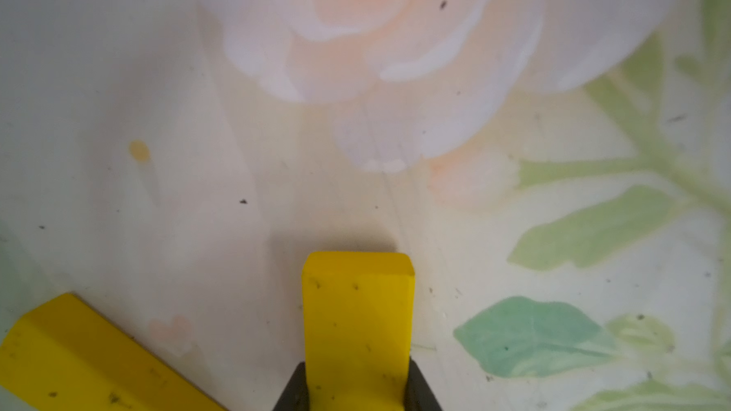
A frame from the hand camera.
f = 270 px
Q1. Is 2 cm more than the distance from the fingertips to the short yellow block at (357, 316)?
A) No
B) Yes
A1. A)

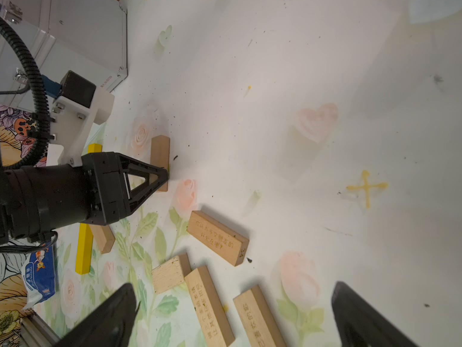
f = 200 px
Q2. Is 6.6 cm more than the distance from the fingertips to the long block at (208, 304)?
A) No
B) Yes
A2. A)

